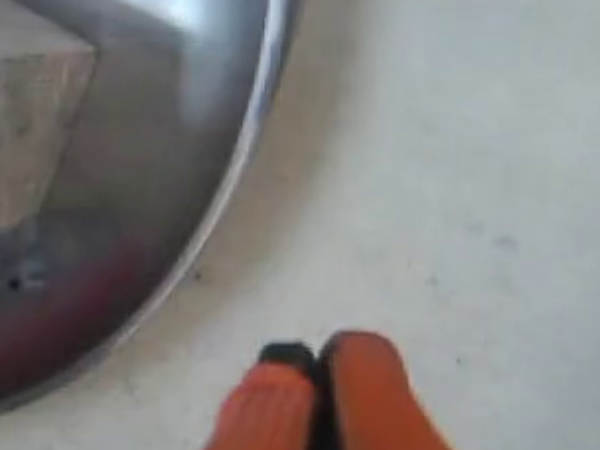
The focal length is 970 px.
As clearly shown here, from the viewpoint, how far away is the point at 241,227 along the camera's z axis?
22.5cm

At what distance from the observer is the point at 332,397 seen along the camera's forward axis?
0.100 meters

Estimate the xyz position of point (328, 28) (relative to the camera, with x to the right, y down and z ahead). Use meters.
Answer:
(0.006, -0.042, 0.205)

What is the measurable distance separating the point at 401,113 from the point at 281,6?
1.32 inches

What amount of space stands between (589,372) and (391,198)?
0.054 meters

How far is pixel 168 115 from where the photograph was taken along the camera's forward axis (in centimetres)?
22.2

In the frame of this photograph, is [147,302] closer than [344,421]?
No

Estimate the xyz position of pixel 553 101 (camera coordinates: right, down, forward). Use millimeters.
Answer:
(50, -24, 190)

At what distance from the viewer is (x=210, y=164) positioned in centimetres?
21.5

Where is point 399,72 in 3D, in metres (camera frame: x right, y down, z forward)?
(0.021, -0.032, 0.201)

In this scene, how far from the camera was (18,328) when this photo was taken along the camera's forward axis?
0.822 feet

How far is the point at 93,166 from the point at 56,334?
0.042 m

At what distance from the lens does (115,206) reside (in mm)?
233

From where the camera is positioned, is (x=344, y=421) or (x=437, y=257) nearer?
(x=344, y=421)

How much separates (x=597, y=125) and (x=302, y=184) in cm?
6.5

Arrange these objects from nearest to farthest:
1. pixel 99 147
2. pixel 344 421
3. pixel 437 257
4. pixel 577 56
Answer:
pixel 344 421 → pixel 577 56 → pixel 437 257 → pixel 99 147

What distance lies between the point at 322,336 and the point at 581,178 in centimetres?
6.9

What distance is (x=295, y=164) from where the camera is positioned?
0.707 ft

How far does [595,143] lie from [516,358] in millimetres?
49

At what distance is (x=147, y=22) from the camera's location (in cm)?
21.9

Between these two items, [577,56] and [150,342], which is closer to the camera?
[577,56]

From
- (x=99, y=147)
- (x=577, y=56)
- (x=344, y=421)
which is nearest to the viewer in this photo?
(x=344, y=421)

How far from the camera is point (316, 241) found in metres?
0.218
